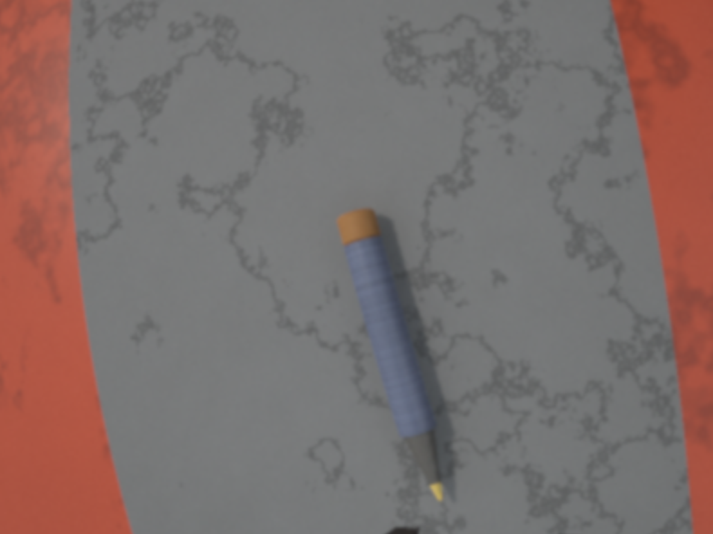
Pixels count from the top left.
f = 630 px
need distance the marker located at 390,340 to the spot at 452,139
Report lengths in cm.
They're about 7.9 centimetres apart.

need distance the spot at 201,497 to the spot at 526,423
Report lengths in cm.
They're about 14.1 centimetres apart.

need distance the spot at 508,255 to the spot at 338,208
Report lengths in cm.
They're about 6.7 centimetres apart.

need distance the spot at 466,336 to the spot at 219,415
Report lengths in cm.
They're about 10.7 centimetres apart.

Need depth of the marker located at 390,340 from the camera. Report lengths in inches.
8.8 inches from the camera.

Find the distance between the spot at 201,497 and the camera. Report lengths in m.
About 0.255 metres from the camera.

